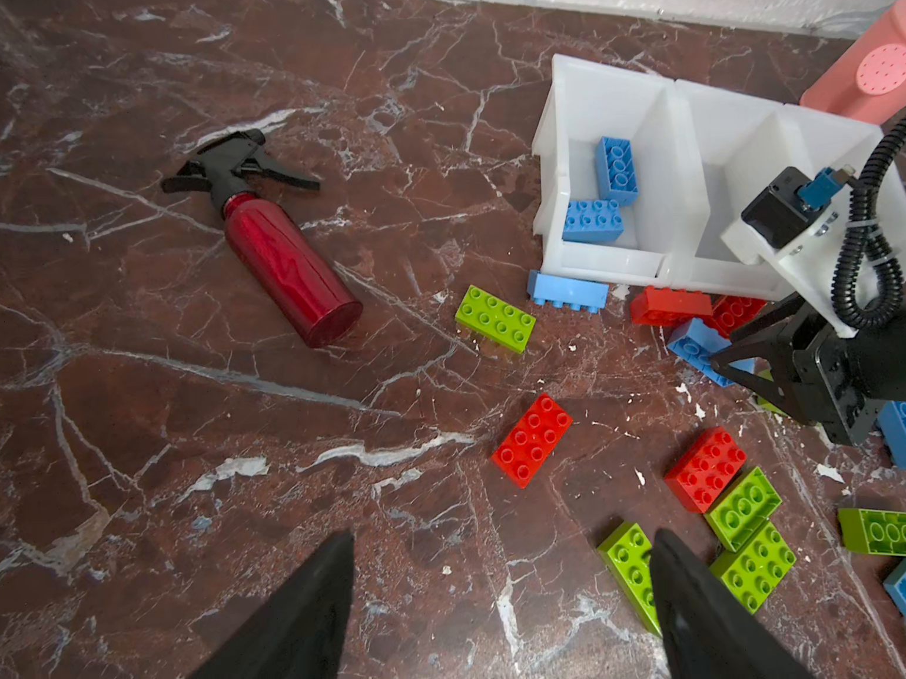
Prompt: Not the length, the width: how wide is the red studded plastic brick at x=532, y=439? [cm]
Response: 3.3 centimeters

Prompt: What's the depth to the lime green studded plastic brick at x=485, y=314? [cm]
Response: 33.2 centimeters

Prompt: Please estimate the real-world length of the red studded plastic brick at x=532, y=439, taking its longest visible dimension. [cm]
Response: 6.3 centimeters

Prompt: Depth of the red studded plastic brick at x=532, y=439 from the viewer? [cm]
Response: 30.0 centimeters

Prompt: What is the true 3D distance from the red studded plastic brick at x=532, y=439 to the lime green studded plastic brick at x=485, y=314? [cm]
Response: 10.2 centimeters

